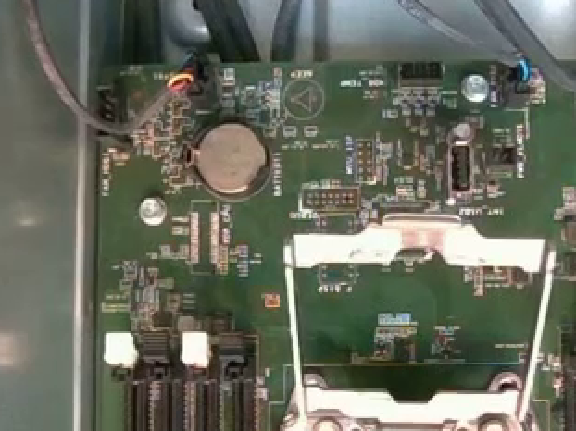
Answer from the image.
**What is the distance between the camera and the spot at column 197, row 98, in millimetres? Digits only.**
227

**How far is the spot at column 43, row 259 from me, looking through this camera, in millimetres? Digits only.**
198

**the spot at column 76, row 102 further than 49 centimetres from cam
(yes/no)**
No

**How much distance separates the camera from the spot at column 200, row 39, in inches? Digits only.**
9.7

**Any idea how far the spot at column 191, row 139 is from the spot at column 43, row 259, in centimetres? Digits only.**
5.2

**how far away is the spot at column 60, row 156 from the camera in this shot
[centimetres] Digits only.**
21.0

